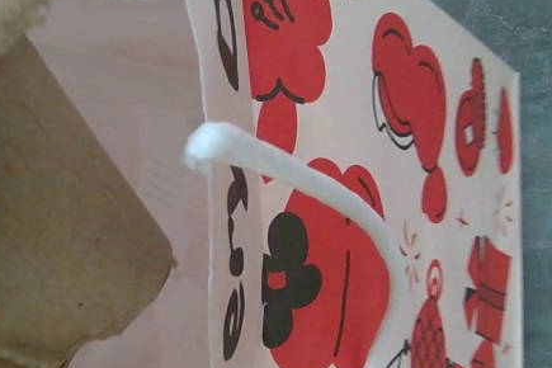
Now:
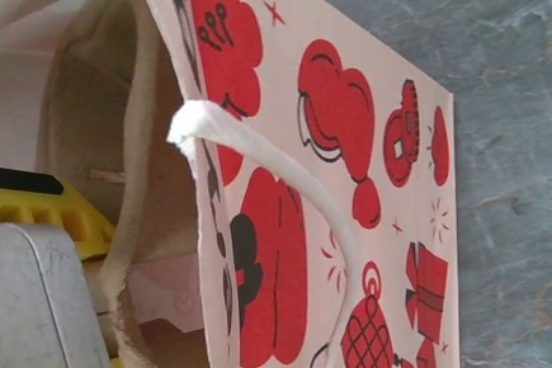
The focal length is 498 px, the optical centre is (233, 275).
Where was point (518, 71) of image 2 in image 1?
out of view
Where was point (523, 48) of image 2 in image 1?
out of view
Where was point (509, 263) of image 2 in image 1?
out of view
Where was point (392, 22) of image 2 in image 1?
out of view
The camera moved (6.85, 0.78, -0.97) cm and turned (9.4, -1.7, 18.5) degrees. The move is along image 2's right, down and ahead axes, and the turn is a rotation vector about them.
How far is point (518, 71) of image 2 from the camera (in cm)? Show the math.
In image 1: out of view, so can't triangulate
Depth by eye ≈ 26.6 cm
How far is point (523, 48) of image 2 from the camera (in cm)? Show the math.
In image 1: out of view, so can't triangulate
Depth by eye ≈ 26.5 cm
